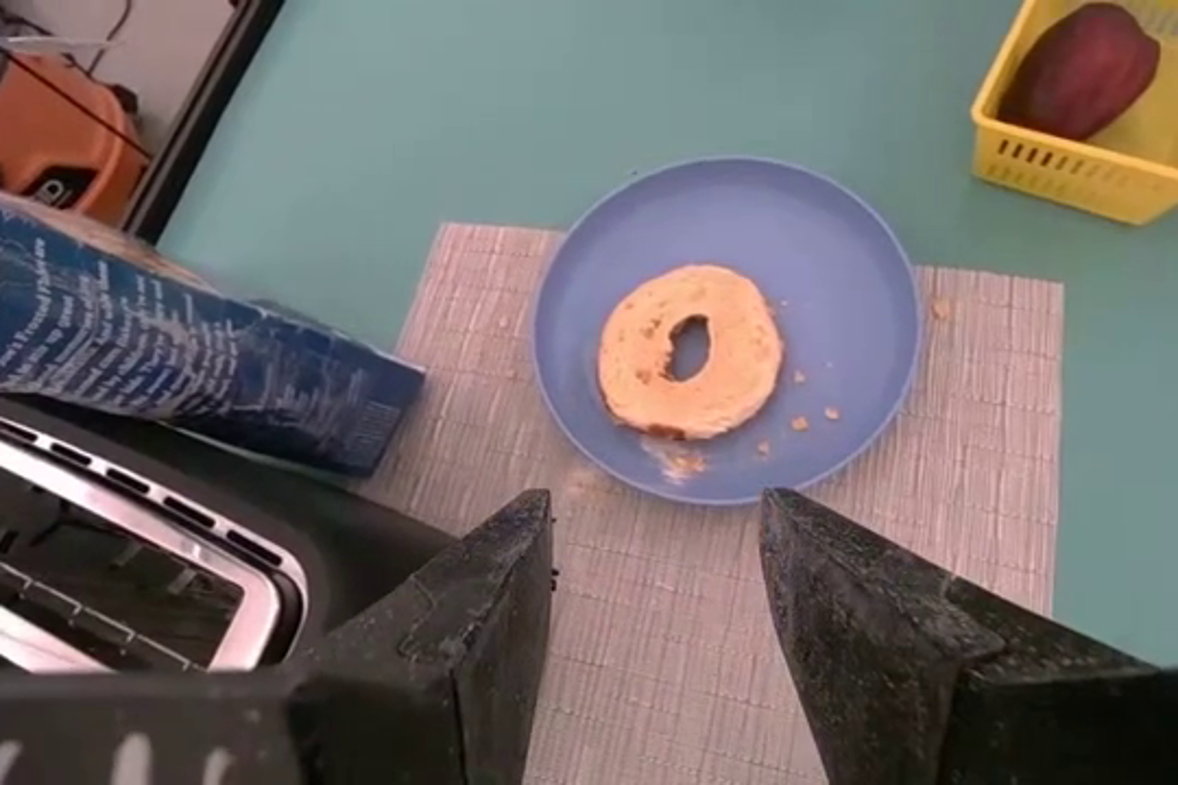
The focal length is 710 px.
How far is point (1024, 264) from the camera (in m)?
0.37
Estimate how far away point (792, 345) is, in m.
0.37
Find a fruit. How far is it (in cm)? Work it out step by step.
Position in the image: (1085, 75)
Edge pixels: (1038, 39), (1115, 116)
Span in pixels = sqrt((1115 - 1038)^2 + (116 - 39)^2) = 109 px
True span: about 5.5 cm
Depth = focal length * true span / span in pixels = 710 * 5.5 / 109 = 35.8 cm
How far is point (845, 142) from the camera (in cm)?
41.7
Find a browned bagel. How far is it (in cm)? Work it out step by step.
Position in the image: (696, 406)
Edge pixels: (603, 391), (772, 320)
Span in pixels = sqrt((772 - 603)^2 + (391 - 320)^2) = 183 px
True span: about 9.4 cm
Depth = focal length * true span / span in pixels = 710 * 9.4 / 183 = 36.5 cm
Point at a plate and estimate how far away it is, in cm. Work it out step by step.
Position in the image: (755, 216)
Edge pixels: (533, 332), (919, 332)
Span in pixels = 919 - 533 = 386 px
True span: about 19.5 cm
Depth = focal length * true span / span in pixels = 710 * 19.5 / 386 = 35.9 cm
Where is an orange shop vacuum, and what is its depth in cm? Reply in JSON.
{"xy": [18, 118], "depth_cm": 133.1}
